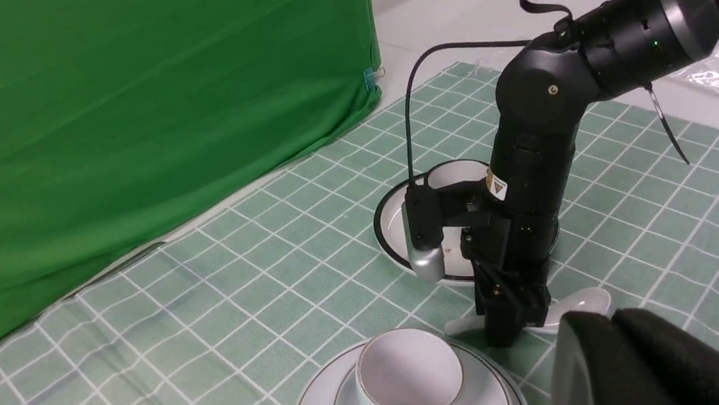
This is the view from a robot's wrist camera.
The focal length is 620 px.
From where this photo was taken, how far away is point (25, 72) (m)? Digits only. 0.549
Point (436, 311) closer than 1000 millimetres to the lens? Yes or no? yes
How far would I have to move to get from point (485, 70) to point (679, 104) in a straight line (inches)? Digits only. 11.1
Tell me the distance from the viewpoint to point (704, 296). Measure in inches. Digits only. 22.2
